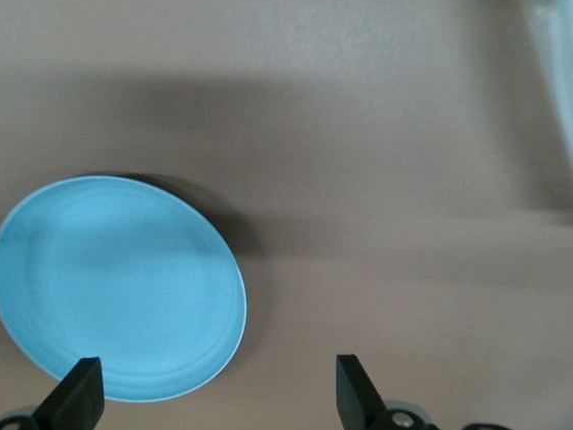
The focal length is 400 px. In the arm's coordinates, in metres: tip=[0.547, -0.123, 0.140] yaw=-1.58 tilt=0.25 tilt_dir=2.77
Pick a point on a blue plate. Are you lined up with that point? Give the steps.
Blue plate: at (116, 286)
Where the gripper would land: (248, 227)
Offset right in the image: about -0.110 m
Offset up in the image: about -0.052 m
Image right, in the arm's axes = (cos(yaw), sin(yaw)) = (cos(-1.58), sin(-1.58)) = (-0.009, -1.000)
Image up, in the arm's axes = (-sin(yaw), cos(yaw)) = (1.000, -0.009)
Move = offset right * image right + offset up * image up = -0.110 * (-0.009, -1.000) + (-0.052) * (1.000, -0.009) = (-0.051, 0.110) m
New position = tip + move = (0.547, -0.123) + (-0.051, 0.110) = (0.496, -0.013) m
Length of the move = sqrt((-0.051)^2 + 0.110^2) = 0.121 m
Lined up (within 0.02 m)? 0.121 >= 0.02, so no
